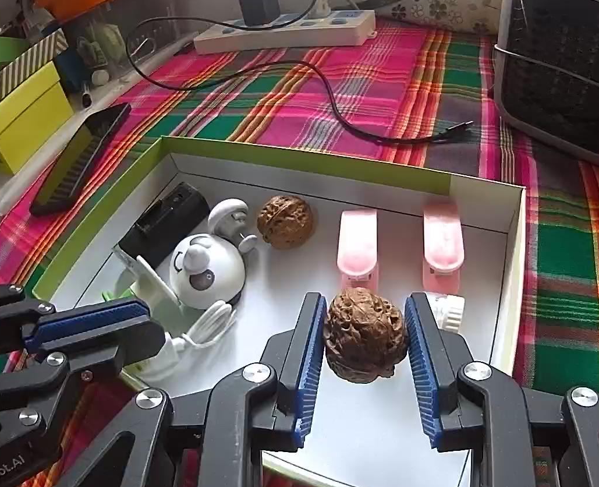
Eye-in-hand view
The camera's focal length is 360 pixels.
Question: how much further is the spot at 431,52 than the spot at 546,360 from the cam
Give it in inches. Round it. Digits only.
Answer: 8

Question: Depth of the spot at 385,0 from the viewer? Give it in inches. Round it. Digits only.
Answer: 16

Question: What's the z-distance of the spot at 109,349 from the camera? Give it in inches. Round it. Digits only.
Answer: 5

